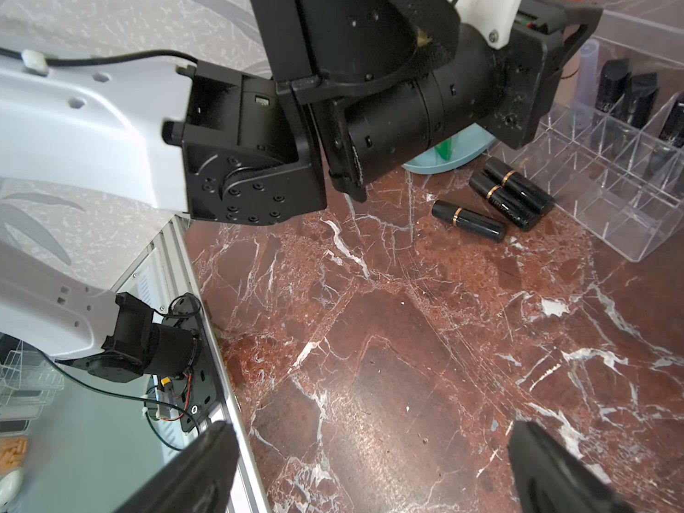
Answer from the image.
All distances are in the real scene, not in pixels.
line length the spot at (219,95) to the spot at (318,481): 32.9 cm
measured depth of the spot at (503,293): 28.1 cm
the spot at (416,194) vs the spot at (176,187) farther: The spot at (416,194)
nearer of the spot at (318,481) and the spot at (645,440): The spot at (645,440)
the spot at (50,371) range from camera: 69.2 cm
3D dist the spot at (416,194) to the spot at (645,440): 28.9 cm
